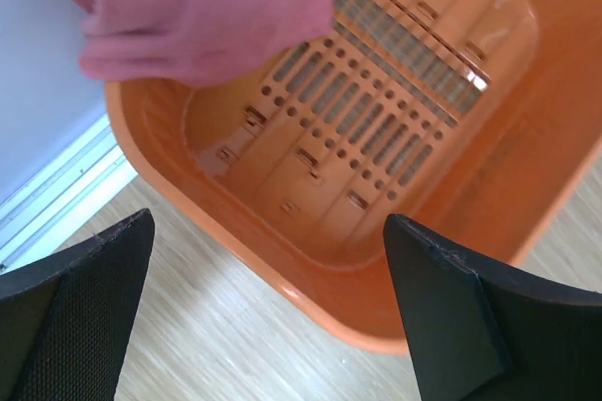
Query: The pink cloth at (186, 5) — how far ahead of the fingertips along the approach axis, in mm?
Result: 96 mm
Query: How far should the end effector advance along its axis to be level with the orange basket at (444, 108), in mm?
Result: 220 mm
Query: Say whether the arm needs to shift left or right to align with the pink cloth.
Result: Left
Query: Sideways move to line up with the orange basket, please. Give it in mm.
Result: Right by 170 mm
